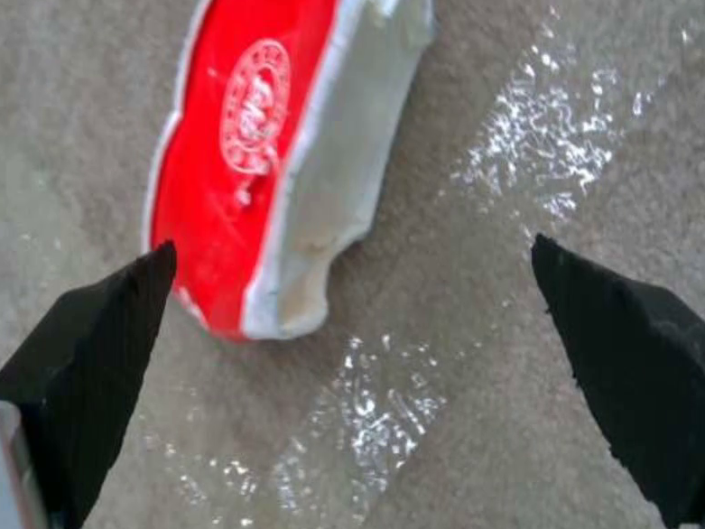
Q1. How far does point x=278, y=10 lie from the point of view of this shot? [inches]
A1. 5.6 inches.

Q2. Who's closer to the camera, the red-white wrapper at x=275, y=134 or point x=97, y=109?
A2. The red-white wrapper at x=275, y=134.

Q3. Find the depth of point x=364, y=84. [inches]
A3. 5.7 inches.

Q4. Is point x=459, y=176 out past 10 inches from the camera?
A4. No.

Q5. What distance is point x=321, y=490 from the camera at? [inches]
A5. 7.5 inches.

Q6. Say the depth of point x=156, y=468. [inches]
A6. 8.6 inches.

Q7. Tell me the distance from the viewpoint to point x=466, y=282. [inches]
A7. 6.6 inches.

